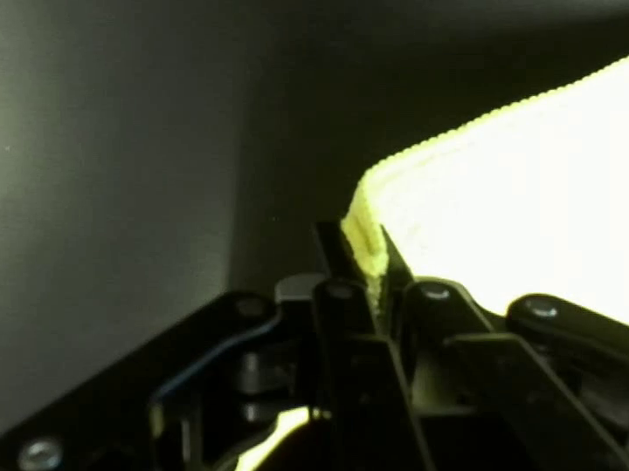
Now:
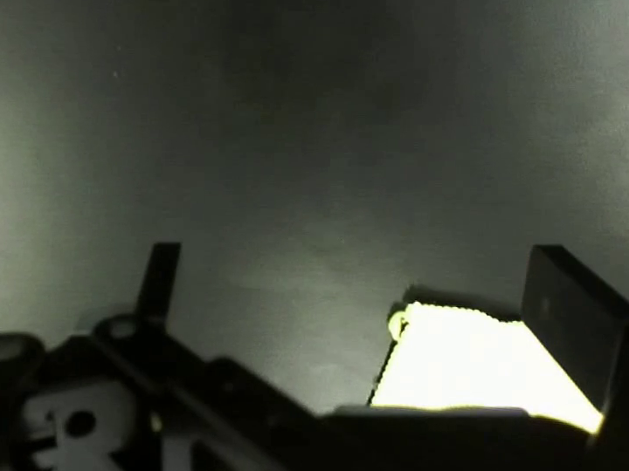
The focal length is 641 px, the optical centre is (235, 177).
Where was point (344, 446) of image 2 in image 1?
on the gripper
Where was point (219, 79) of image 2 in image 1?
out of view
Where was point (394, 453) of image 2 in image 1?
on the gripper
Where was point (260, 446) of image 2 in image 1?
on the gripper
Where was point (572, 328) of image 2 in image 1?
on the gripper
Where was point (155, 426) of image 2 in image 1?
on the gripper
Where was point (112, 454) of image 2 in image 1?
on the gripper
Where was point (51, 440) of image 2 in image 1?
on the gripper
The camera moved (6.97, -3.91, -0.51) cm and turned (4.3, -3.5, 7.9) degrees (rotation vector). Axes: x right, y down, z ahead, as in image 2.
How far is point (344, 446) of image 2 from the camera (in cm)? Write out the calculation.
In image 1: it moves with the camera, so can't triangulate
Depth: about 7.8 cm
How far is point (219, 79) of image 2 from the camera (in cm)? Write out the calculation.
In image 1: out of view, so can't triangulate
Depth: about 22.3 cm
